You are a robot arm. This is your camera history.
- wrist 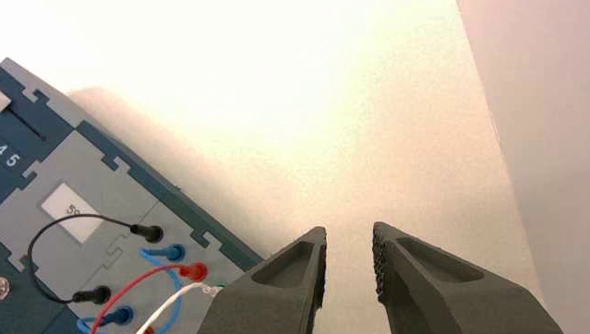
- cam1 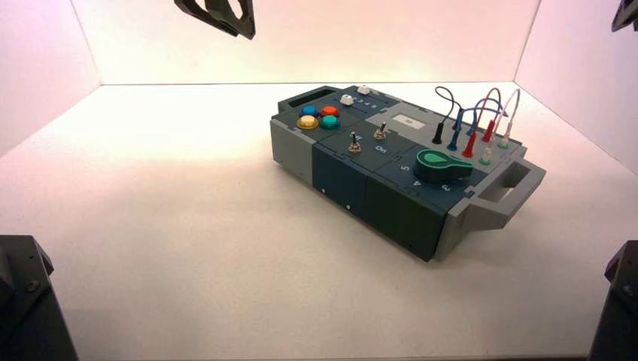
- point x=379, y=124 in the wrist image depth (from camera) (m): 0.38
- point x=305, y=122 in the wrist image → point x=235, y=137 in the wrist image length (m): 0.07
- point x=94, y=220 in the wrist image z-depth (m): 0.32
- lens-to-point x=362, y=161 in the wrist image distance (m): 0.38
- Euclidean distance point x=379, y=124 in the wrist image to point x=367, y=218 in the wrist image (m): 0.09
